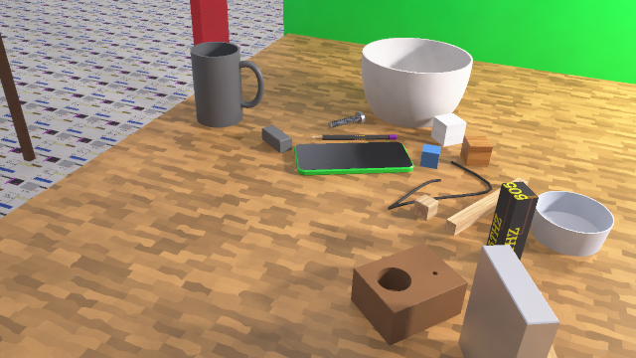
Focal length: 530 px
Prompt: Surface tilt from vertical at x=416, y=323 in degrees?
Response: 0

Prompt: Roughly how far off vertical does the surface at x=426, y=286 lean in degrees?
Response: 90

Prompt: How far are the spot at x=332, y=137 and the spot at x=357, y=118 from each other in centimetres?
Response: 6.9

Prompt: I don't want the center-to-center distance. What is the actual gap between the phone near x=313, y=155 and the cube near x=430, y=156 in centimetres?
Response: 1.1

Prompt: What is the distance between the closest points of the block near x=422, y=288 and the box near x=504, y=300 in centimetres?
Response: 2.6

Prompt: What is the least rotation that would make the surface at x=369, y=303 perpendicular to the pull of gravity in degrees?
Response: 90

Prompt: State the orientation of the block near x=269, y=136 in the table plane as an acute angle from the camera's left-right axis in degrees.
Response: 54

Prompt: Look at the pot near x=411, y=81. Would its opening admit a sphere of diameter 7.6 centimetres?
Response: yep

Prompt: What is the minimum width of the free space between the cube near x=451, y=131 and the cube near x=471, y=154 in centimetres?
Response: 3.0

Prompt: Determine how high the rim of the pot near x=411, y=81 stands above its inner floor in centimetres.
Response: 9.4

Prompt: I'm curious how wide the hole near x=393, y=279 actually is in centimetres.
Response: 3.2

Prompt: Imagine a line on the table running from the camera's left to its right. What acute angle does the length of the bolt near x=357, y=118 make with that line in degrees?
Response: 33

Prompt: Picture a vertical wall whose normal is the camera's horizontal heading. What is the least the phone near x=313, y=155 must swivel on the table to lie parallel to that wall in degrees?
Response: 6

